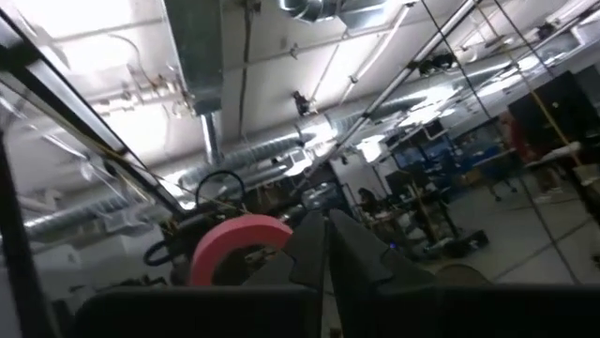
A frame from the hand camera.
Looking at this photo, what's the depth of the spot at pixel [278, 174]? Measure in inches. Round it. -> 203 inches
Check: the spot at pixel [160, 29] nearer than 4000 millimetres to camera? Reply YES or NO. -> YES
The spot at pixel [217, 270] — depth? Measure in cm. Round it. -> 32 centimetres
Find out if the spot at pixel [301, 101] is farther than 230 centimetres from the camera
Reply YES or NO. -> YES
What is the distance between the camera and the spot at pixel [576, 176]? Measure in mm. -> 2536 millimetres
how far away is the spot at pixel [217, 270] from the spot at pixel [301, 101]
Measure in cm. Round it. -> 427 centimetres
